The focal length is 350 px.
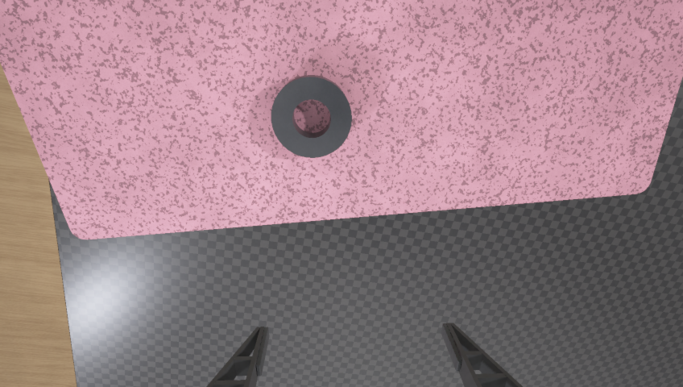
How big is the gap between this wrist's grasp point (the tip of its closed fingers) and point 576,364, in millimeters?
461

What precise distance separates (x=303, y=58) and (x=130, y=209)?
216 mm

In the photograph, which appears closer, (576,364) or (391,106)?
(391,106)

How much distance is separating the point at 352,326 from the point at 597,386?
354 mm

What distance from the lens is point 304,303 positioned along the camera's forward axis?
1.283ft

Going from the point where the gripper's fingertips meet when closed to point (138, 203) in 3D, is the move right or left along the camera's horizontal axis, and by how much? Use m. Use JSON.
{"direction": "left", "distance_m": 0.199}

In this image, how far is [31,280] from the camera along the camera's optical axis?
1290 mm

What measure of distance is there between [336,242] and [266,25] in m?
0.209

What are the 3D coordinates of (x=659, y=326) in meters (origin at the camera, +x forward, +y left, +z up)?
(0.436, -0.394, -0.165)

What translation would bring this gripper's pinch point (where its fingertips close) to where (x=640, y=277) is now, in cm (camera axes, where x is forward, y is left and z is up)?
(26.1, -33.8, -4.1)

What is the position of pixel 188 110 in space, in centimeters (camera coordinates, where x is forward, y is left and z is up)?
(30.3, 13.2, 7.1)

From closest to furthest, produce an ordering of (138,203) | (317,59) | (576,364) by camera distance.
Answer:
(317,59) < (138,203) < (576,364)

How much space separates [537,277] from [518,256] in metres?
0.040

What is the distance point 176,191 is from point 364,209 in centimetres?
18.0

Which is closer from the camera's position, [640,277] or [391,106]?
[391,106]

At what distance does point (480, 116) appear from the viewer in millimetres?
320

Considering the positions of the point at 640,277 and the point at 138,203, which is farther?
the point at 640,277

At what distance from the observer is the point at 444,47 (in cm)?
29.5

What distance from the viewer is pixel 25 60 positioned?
0.921ft

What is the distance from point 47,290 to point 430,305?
4.992 ft

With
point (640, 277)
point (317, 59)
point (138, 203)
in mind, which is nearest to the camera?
point (317, 59)

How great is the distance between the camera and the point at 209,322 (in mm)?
394

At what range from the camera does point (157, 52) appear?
0.284 meters

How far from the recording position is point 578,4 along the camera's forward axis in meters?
0.288

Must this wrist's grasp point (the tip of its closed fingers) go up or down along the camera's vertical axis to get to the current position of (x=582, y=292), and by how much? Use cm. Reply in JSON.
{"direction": "down", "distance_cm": 5.9}

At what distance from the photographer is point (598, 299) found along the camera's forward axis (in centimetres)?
41.3

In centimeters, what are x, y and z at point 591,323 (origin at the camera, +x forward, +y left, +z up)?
(42.8, -30.4, -15.8)
